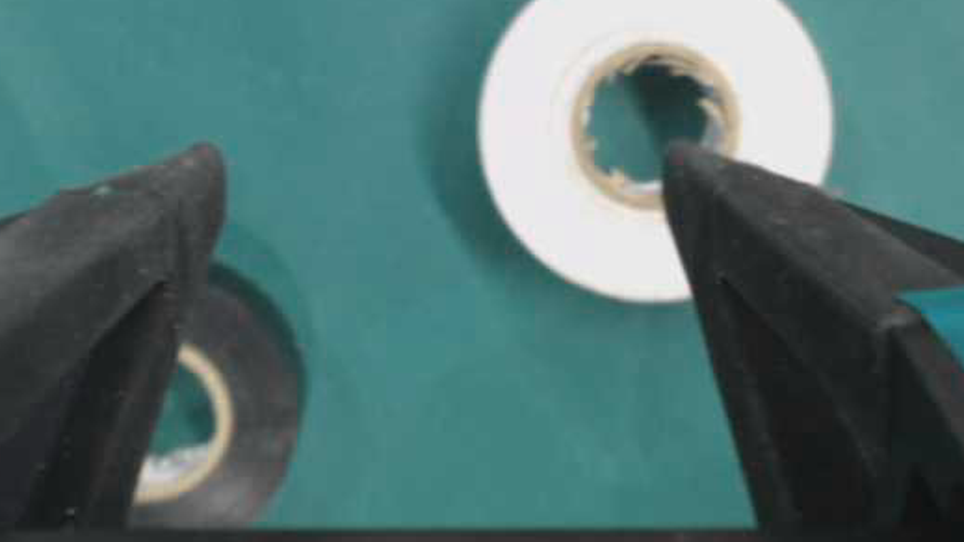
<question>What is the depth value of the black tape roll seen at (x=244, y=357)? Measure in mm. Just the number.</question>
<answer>267</answer>
